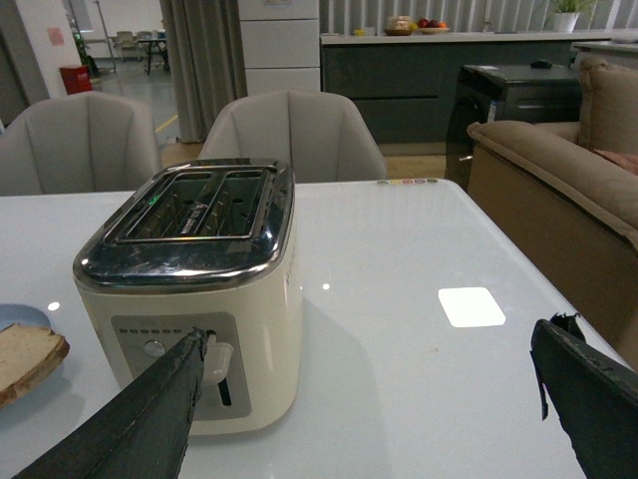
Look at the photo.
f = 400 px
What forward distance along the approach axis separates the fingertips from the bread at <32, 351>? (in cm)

20.8

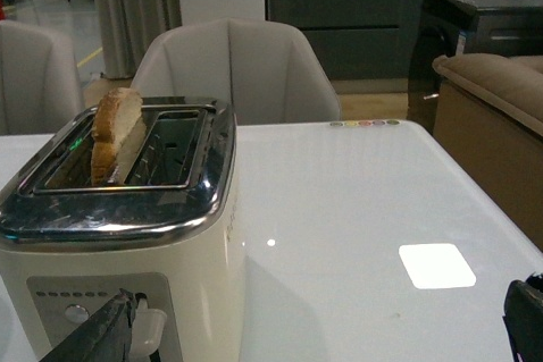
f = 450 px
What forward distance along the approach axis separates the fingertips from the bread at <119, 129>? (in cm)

24.8

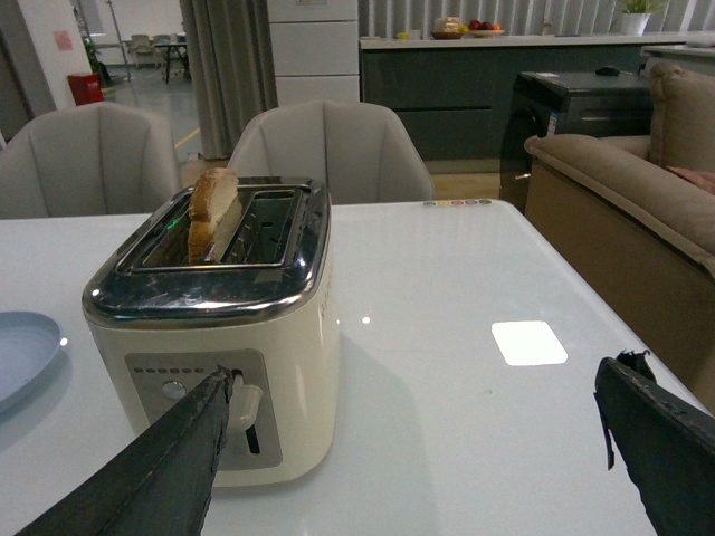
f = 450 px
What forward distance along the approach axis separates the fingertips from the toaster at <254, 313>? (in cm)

13.6

